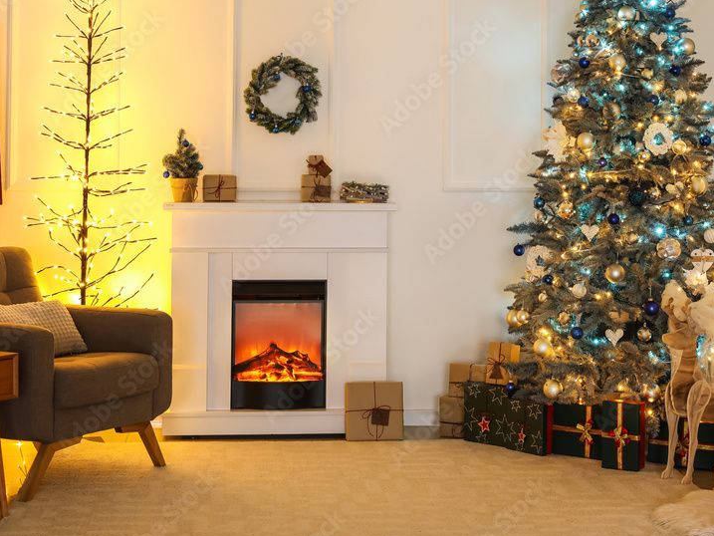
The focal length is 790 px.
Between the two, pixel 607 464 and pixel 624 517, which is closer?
pixel 624 517

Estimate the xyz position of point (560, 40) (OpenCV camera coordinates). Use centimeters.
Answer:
(128, -143, 493)

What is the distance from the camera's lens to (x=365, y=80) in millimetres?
4892

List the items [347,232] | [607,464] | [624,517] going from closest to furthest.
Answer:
1. [624,517]
2. [607,464]
3. [347,232]

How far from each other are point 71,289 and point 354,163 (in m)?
1.87

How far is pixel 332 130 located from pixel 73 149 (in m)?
1.59

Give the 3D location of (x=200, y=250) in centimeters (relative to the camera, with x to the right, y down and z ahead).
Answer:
(-91, -10, 460)

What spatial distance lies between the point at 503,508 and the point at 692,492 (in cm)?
85

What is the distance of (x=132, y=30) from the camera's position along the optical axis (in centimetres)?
482

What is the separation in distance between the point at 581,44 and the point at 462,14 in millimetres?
886

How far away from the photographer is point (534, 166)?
195 inches

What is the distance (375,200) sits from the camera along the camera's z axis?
4.73 metres

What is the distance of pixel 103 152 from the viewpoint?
191 inches

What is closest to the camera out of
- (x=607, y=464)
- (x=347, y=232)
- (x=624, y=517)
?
(x=624, y=517)

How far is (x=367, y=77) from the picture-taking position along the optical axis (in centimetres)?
489

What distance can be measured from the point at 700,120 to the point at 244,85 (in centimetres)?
264

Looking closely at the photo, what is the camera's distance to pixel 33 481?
344cm

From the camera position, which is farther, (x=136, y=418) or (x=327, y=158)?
(x=327, y=158)

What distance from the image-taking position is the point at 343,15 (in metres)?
4.86

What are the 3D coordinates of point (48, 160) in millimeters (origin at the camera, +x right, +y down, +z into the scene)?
(-1887, -656, 4852)

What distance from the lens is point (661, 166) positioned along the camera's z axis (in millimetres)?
4074

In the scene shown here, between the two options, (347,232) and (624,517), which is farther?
(347,232)

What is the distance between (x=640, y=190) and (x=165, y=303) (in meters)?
2.86
